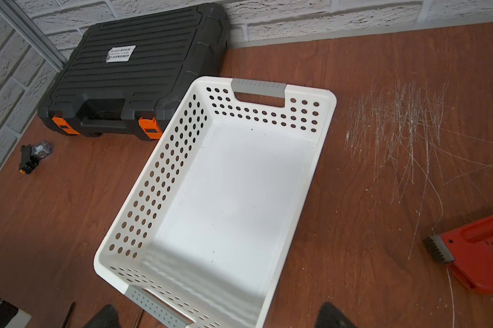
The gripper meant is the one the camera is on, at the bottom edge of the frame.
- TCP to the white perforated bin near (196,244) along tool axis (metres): 0.20
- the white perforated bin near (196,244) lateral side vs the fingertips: left
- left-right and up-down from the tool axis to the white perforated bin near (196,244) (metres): 0.03 left / 0.14 down
